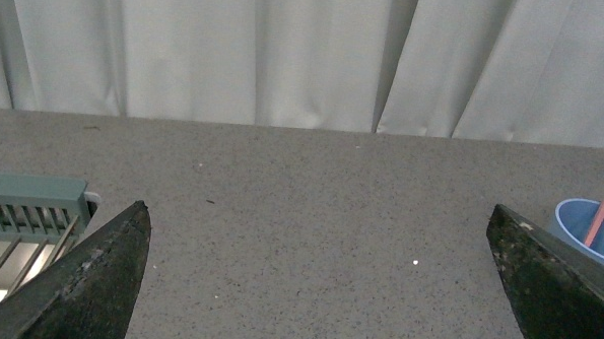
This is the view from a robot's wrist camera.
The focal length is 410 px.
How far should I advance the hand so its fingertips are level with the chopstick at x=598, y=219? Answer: 21.3 cm
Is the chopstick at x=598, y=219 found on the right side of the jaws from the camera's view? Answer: yes
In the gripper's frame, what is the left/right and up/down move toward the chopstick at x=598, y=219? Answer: right by 29.3 cm / down by 18.3 cm
